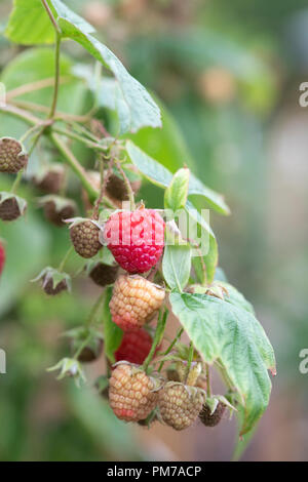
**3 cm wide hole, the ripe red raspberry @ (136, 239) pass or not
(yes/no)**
yes

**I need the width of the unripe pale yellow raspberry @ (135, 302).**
1.8 cm

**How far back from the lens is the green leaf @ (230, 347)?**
31.8 cm

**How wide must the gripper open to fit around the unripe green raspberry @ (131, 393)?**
1.7 cm

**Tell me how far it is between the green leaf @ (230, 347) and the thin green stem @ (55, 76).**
13.6 cm

